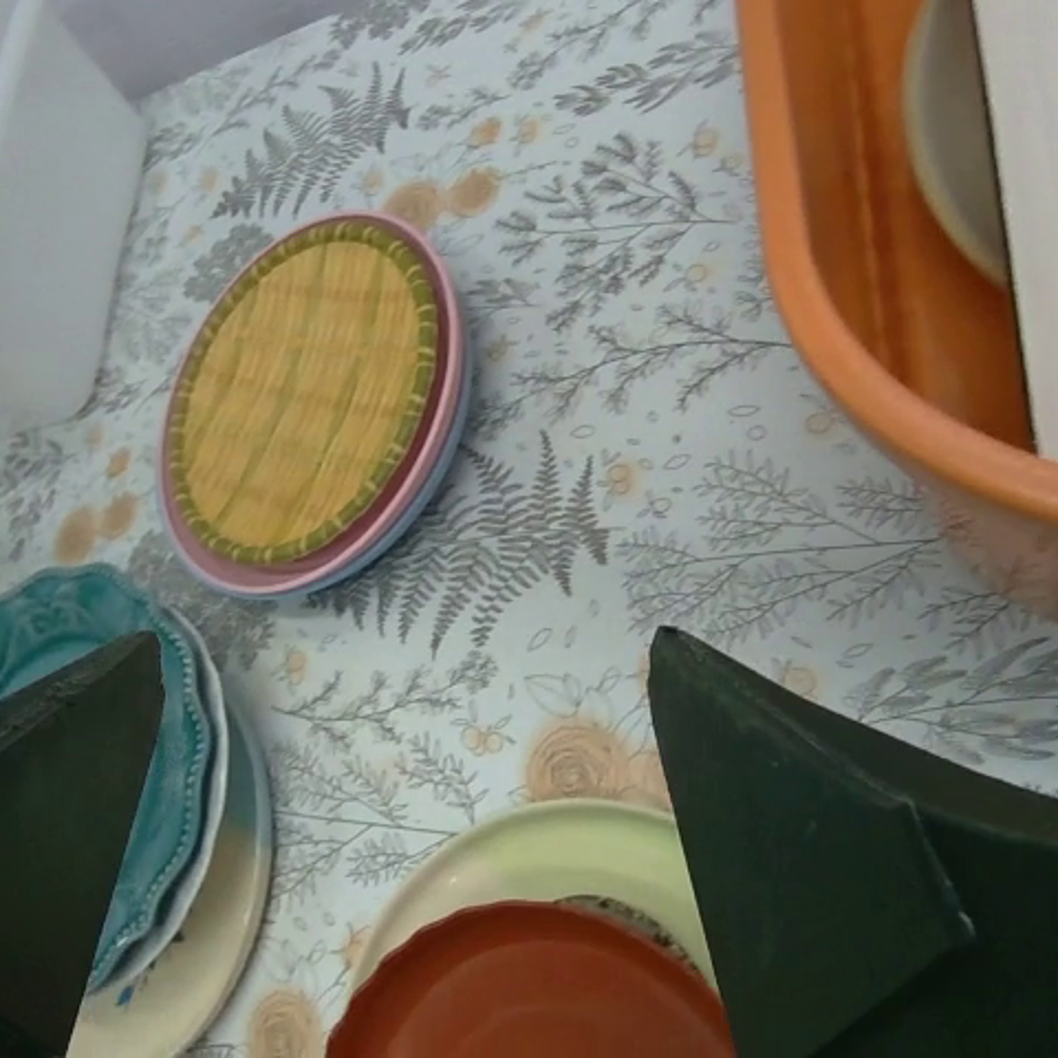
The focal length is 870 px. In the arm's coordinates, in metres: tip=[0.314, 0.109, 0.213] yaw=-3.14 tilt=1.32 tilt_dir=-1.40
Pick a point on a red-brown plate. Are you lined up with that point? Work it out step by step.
Red-brown plate: at (523, 992)
Where the gripper would land, going straight down: (712, 777)
Gap right in the image ~ -0.067 m
Gap up in the image ~ -0.070 m
Image right, in the arm's axes = (cos(yaw), sin(yaw)) = (cos(-3.14), sin(-3.14)) = (-1.000, -0.002)
Image up, in the arm's axes = (-sin(yaw), cos(yaw)) = (0.002, -1.000)
Move = gap right * image right + gap up * image up = -0.067 * (-1.000, -0.002) + (-0.070) * (0.002, -1.000) = (0.067, 0.070) m
Target = tip + move = (0.314, 0.109) + (0.067, 0.070) = (0.381, 0.179) m
Length of the move = sqrt(0.067**2 + 0.070**2) = 0.097 m
Lined up (within 0.02 m)? 0.097 >= 0.02, so no
